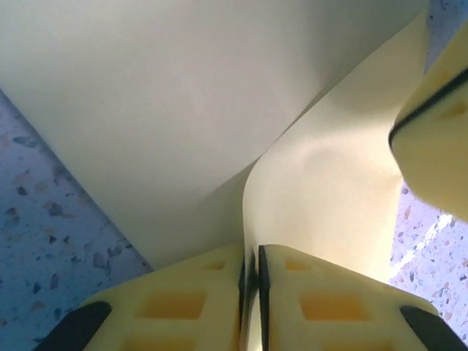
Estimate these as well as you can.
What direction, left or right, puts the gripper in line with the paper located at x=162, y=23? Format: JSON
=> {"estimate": "left"}
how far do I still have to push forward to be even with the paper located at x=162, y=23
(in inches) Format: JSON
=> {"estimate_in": 0.6}
